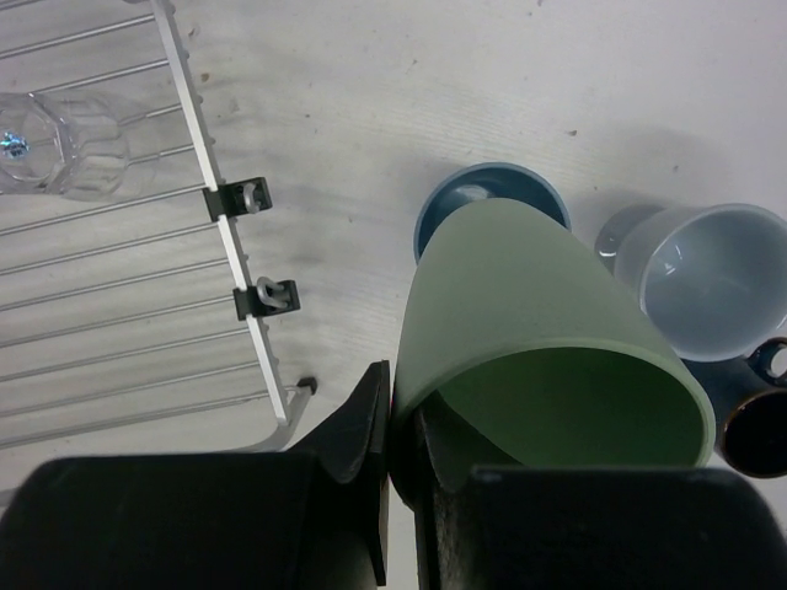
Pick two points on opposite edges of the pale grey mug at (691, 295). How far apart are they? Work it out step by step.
Physical size ~ 8.5 cm
Edges: (691, 207), (691, 360)
Apparent size = 360 - 207 = 153 px
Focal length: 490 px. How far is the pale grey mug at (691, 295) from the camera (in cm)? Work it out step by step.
Distance from the camera = focal length * physical size / apparent size = 490 * 8.5 / 153 = 27.2 cm
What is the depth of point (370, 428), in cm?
8.9
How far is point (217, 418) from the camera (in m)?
0.390
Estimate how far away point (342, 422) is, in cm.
9.2
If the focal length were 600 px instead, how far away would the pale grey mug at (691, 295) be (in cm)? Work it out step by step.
Distance from the camera = focal length * physical size / apparent size = 600 * 8.5 / 153 = 33.3 cm
